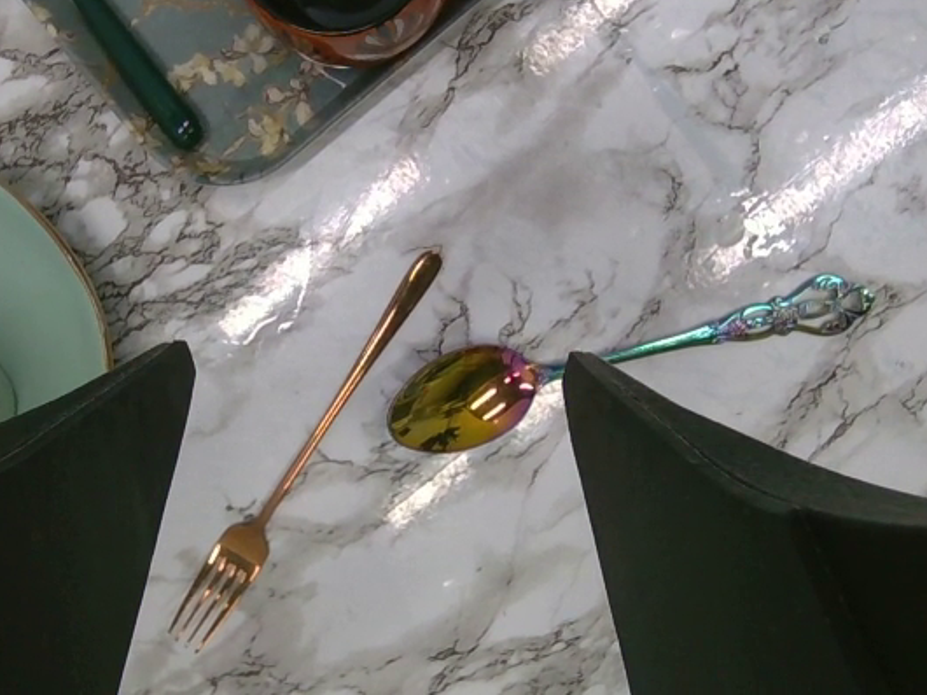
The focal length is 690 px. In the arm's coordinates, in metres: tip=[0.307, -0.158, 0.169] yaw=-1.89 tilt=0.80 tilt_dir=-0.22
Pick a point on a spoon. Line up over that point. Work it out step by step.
Spoon: pixel (474, 393)
Where the gripper would land: (420, 299)
Offset right in the picture ≈ 0.024 m
Offset up in the picture ≈ -0.035 m
Picture right, in the arm's axes = (cos(yaw), sin(yaw)) = (cos(-1.89), sin(-1.89)) = (-0.314, -0.949)
Picture up, in the arm's axes = (-sin(yaw), cos(yaw)) = (0.949, -0.314)
Move = offset right × picture right + offset up × picture up = 0.024 × (-0.314, -0.949) + (-0.035) × (0.949, -0.314) = (-0.041, -0.012) m
Target = tip + move = (0.307, -0.158) + (-0.041, -0.012) = (0.266, -0.170) m
Length of the move = √((-0.041)² + (-0.012)²) = 0.043 m
Lined up before moving (within 0.02 m)? 0.043 ≥ 0.02, so no
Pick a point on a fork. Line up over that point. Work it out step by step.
Fork: pixel (233, 564)
Where the gripper would land: (420, 299)
Offset right in the picture ≈ -0.088 m
Offset up in the picture ≈ -0.128 m
Picture right, in the arm's axes = (cos(yaw), sin(yaw)) = (cos(-1.89), sin(-1.89)) = (-0.314, -0.949)
Picture up, in the arm's axes = (-sin(yaw), cos(yaw)) = (0.949, -0.314)
Move = offset right × picture right + offset up × picture up = -0.088 × (-0.314, -0.949) + (-0.128) × (0.949, -0.314) = (-0.094, 0.124) m
Target = tip + move = (0.307, -0.158) + (-0.094, 0.124) = (0.213, -0.034) m
Length of the move = √((-0.094)² + 0.124²) = 0.156 m
Lined up before moving (within 0.02 m)? 0.156 ≥ 0.02, so no
